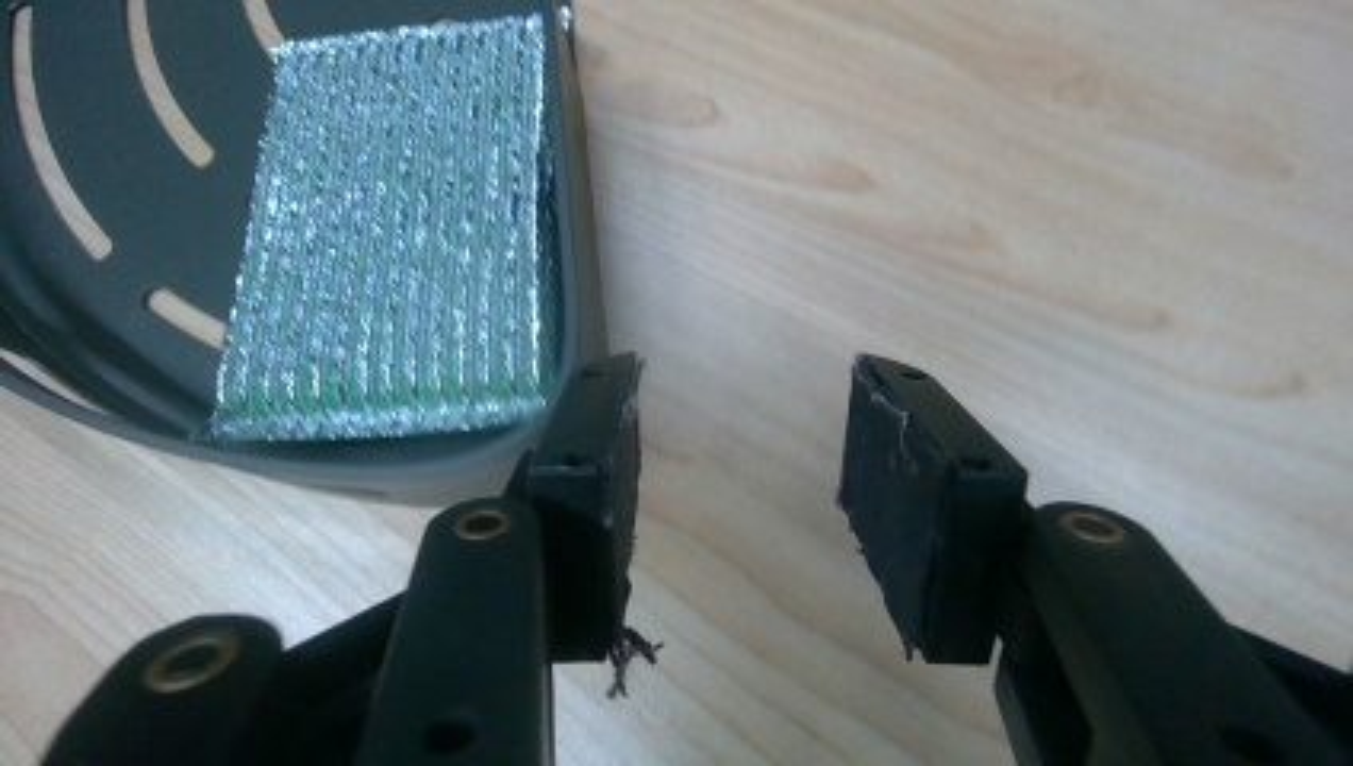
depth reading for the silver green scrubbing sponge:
16.4 centimetres.
